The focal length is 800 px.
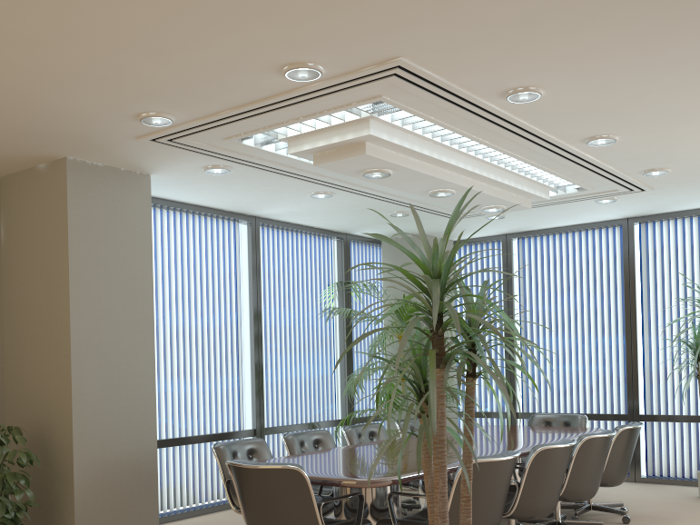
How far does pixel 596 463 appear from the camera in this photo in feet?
20.0

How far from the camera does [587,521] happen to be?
6.31 metres

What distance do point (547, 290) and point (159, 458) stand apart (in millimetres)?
5199

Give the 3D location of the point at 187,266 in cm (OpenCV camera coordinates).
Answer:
(-162, 4, 798)

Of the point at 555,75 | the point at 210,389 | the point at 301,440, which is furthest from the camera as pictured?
the point at 210,389

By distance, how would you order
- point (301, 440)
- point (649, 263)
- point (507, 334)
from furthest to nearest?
point (507, 334)
point (649, 263)
point (301, 440)

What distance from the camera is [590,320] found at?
9.70m

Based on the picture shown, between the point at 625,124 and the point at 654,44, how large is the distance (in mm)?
1448

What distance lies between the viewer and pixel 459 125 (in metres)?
5.62

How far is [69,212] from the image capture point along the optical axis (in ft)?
19.8

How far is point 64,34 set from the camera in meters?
3.95

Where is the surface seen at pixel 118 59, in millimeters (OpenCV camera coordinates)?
(-1199, -1041, 4274)

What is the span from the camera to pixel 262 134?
5902 mm

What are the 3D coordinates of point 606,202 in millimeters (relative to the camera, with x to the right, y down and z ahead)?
(2582, -596, 8274)

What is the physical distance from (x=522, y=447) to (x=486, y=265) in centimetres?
458

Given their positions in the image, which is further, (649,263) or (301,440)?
(649,263)

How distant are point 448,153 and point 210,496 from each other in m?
4.14

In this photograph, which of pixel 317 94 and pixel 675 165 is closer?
pixel 317 94

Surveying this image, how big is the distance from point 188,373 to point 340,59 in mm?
4303

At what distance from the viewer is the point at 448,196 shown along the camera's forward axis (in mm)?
6882

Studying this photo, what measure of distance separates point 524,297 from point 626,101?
524cm

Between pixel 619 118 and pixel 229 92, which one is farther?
pixel 619 118

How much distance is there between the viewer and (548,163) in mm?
6730
